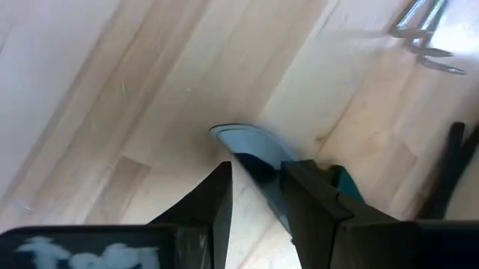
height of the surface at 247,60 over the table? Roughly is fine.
0 centimetres
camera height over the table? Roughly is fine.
10 centimetres
